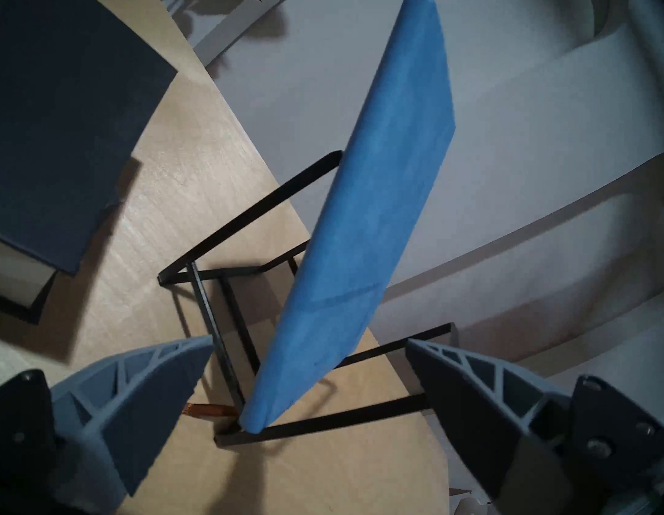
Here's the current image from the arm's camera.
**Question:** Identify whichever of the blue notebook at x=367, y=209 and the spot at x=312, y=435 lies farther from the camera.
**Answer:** spot at x=312, y=435

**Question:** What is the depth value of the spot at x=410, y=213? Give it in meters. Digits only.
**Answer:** 0.204

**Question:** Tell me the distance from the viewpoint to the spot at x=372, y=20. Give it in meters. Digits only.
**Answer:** 1.096

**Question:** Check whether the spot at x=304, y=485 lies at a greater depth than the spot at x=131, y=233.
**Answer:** yes

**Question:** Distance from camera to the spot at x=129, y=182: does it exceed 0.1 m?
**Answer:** yes

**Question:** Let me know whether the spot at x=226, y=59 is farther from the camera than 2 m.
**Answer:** no

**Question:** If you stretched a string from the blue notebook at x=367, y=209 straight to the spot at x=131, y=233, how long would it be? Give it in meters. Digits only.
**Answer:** 0.152

